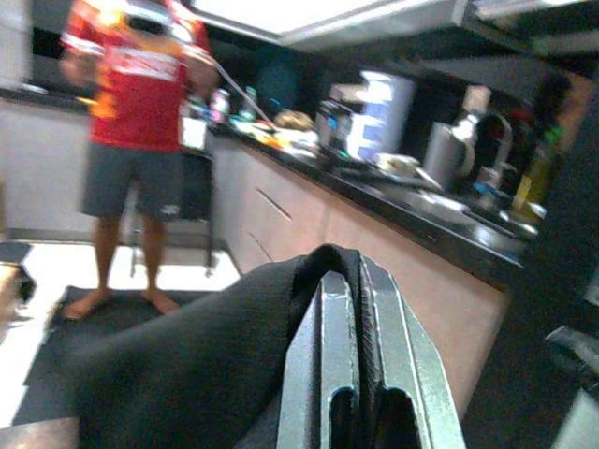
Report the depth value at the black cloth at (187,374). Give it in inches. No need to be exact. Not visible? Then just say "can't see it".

approximately 4 in

